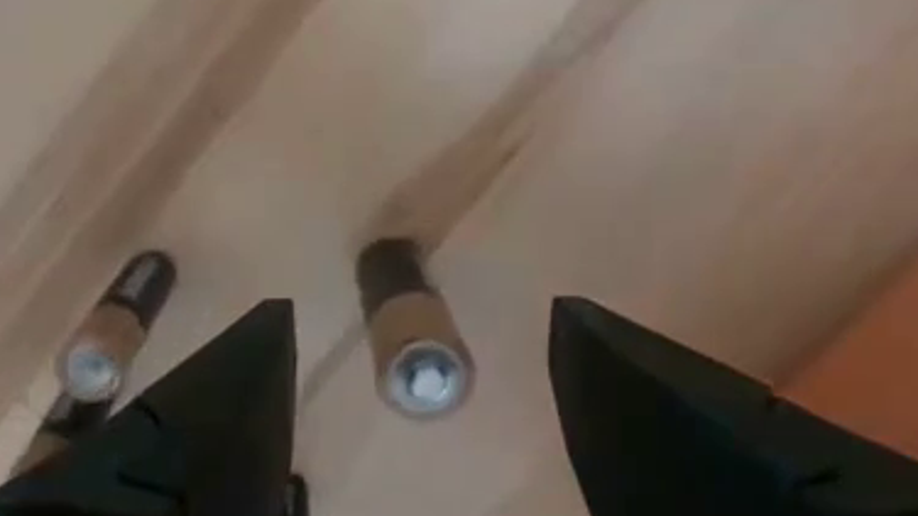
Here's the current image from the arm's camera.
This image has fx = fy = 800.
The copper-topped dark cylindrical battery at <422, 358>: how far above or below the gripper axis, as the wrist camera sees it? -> 0.1 cm down
